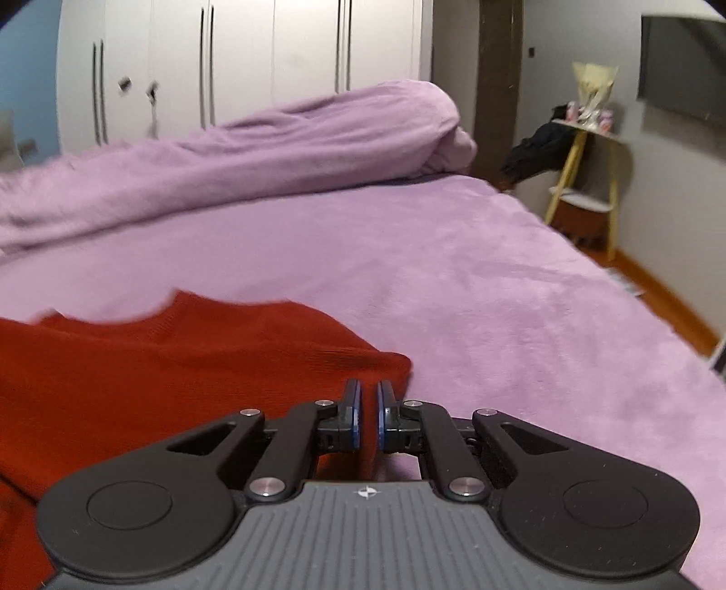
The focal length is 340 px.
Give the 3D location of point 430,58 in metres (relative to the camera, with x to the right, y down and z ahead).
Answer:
(0.364, -1.431, 1.518)

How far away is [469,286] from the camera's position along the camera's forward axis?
287mm

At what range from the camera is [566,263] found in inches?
13.21

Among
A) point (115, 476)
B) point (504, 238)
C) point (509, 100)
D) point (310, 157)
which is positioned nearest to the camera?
point (115, 476)

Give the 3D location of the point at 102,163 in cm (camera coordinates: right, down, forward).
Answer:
(-65.8, -36.5, 59.3)

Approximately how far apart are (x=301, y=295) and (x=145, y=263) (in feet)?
0.75

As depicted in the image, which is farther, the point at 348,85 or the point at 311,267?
the point at 348,85

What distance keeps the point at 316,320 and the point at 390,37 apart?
6.384 feet

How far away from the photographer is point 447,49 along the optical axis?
8.637ft

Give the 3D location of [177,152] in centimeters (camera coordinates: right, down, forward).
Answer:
(-41.7, -34.5, 60.4)

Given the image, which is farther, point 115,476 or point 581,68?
point 581,68

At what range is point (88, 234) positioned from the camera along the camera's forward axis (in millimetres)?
453

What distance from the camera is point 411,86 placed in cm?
64.2

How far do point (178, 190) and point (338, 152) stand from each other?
279 mm

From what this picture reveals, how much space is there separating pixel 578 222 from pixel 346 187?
61.46 inches

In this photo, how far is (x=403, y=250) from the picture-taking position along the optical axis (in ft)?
1.12

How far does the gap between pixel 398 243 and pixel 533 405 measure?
0.756ft

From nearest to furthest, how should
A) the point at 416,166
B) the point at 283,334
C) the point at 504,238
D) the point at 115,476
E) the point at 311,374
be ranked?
the point at 115,476
the point at 311,374
the point at 283,334
the point at 504,238
the point at 416,166

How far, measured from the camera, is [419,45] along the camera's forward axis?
1.47m

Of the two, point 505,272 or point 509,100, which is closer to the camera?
point 505,272

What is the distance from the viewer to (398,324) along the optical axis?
245 mm

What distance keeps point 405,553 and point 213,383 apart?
0.15 meters

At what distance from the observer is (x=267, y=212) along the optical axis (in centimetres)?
46.5
